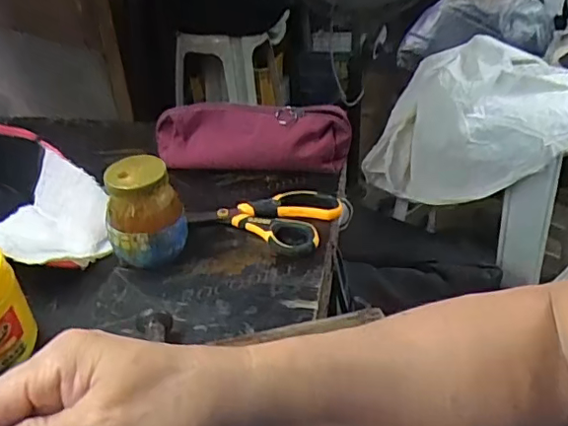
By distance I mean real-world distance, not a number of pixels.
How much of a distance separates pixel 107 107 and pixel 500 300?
5.027ft

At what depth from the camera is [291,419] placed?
0.271m

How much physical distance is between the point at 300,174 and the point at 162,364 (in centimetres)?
42.7

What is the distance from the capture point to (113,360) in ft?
0.784

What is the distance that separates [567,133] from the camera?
3.357 feet

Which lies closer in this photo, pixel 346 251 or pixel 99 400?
pixel 99 400

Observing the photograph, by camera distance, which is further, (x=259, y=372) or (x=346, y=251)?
(x=346, y=251)

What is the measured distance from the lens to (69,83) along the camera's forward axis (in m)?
1.611

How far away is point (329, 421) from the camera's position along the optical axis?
28.0 centimetres

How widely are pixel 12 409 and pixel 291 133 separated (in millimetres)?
446

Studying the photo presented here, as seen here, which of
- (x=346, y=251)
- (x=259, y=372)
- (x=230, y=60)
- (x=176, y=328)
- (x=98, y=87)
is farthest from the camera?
(x=230, y=60)

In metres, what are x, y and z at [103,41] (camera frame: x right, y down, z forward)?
(-0.507, -0.479, 1.578)

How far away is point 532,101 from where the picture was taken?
1061mm

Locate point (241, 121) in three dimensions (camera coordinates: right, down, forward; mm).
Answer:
(-48, -103, 636)

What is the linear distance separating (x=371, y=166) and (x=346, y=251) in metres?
0.211

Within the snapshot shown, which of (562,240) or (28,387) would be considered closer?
(28,387)

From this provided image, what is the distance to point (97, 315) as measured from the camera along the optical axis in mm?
480

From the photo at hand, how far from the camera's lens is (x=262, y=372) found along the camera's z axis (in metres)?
0.257

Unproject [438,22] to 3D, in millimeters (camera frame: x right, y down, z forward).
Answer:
(416, -514, 1519)

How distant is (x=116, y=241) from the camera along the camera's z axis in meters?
0.509

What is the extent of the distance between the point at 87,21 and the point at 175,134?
1.043m

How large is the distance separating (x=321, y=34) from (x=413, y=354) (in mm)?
2162

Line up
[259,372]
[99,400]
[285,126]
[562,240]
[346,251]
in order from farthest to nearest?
1. [562,240]
2. [346,251]
3. [285,126]
4. [259,372]
5. [99,400]
